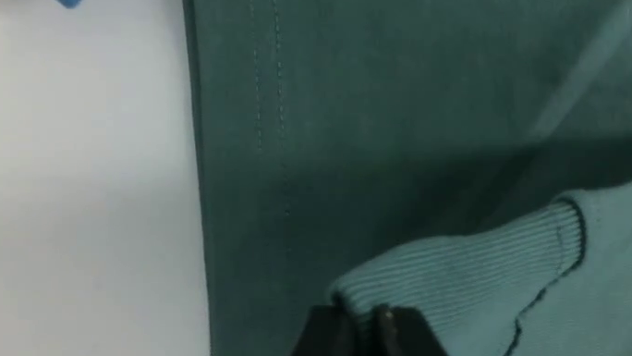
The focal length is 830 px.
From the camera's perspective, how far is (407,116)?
0.710ft

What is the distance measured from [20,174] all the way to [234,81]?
0.206ft

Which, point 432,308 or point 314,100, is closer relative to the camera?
point 432,308

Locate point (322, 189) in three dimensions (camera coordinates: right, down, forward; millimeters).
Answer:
(2, 3, 218)

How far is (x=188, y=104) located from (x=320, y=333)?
0.128 m

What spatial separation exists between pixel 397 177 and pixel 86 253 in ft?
0.279

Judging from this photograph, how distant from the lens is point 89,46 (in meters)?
0.225

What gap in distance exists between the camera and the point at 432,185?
0.217m

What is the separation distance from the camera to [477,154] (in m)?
0.216

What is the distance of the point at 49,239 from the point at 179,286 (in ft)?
0.122

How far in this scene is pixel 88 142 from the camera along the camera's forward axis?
8.85 inches

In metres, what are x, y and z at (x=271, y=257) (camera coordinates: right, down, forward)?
(-0.012, 0.021, 0.220)

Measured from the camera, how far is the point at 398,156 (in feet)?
0.710

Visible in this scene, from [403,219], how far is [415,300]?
0.276ft

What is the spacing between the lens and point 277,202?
0.219 m

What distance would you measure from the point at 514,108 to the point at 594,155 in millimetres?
24

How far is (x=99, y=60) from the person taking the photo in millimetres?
224

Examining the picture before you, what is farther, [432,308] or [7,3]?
[7,3]

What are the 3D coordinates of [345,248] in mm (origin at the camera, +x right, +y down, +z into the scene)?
(8, 18, 219)

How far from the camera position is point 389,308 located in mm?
114
